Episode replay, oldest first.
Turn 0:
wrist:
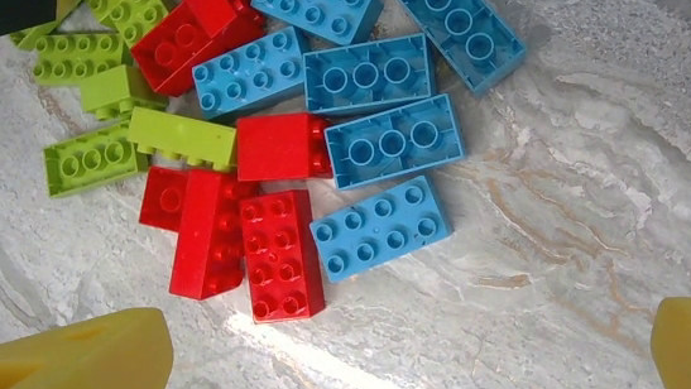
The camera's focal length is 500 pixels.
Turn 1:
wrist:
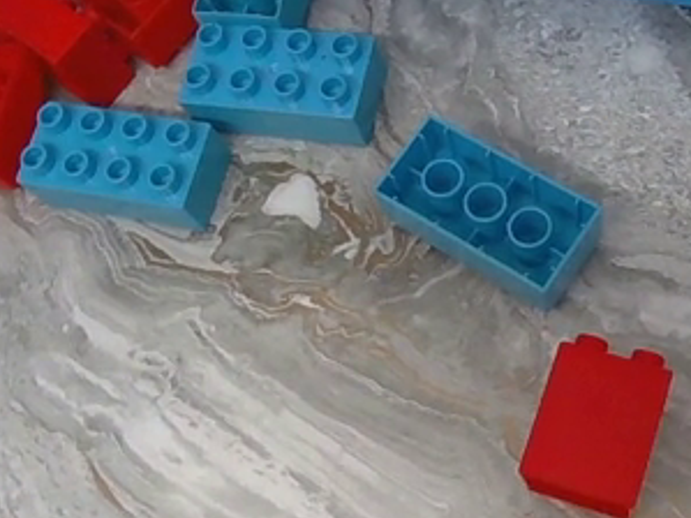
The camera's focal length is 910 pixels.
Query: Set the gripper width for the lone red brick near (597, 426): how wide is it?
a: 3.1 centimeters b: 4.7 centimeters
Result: a
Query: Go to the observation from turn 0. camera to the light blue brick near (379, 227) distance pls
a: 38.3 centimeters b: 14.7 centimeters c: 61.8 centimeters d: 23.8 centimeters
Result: d
